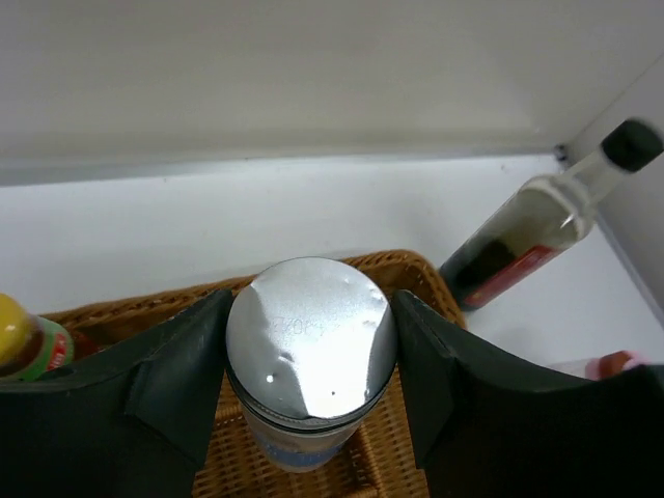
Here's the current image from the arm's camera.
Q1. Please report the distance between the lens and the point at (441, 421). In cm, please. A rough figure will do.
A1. 9 cm

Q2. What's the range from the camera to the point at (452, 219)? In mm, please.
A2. 524 mm

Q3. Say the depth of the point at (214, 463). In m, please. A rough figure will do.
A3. 0.33 m

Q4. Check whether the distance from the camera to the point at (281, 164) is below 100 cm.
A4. yes

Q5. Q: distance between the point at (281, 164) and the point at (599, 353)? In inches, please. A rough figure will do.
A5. 18 in

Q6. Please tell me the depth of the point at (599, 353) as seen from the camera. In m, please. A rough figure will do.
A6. 0.47 m

